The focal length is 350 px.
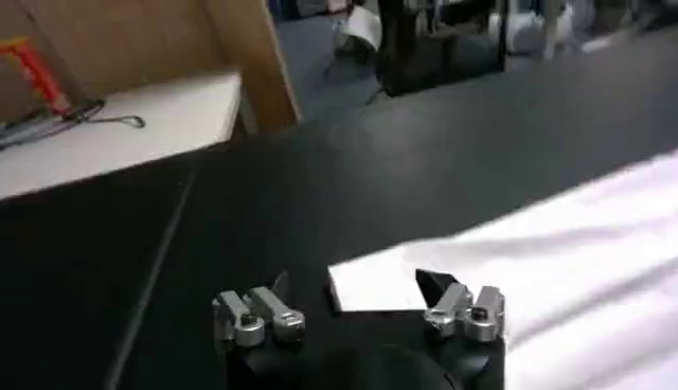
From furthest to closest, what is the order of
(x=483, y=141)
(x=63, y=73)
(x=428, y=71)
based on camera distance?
(x=428, y=71) > (x=63, y=73) > (x=483, y=141)

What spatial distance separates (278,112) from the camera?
3.786 ft

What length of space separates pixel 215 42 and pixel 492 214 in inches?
46.62

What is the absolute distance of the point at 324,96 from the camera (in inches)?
117.06

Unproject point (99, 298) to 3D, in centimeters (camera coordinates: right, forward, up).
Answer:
(-26.4, 38.6, -11.5)

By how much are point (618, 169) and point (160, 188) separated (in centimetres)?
61.2

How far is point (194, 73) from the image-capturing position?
114.3 cm

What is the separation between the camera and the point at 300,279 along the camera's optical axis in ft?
1.151

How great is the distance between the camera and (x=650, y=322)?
233 millimetres

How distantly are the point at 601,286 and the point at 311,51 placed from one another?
428.5 centimetres

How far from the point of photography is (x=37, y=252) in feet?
1.593

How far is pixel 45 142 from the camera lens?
91.4 cm

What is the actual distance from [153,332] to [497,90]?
58.2 cm

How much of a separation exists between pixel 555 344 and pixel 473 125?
1.110 feet

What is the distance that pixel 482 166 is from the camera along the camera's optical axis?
0.427m

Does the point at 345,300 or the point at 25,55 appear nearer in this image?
the point at 345,300

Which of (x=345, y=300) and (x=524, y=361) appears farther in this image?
(x=345, y=300)

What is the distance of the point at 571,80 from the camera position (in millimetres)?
540

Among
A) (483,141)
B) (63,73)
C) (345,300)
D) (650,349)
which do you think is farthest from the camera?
(63,73)

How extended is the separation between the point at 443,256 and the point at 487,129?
255 millimetres

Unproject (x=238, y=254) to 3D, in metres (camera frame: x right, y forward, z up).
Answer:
(-0.111, 0.397, -0.068)

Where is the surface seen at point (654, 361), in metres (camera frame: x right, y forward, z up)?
(0.198, 0.217, -0.104)

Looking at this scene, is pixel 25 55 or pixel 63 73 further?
pixel 63 73
